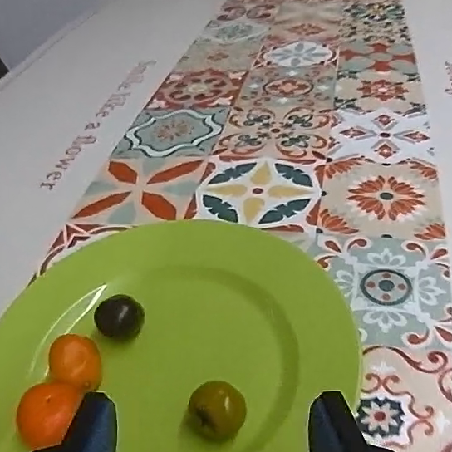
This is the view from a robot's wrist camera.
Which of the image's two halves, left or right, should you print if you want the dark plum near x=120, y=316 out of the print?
right

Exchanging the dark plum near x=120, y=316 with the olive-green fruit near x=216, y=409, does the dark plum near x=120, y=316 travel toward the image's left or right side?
right

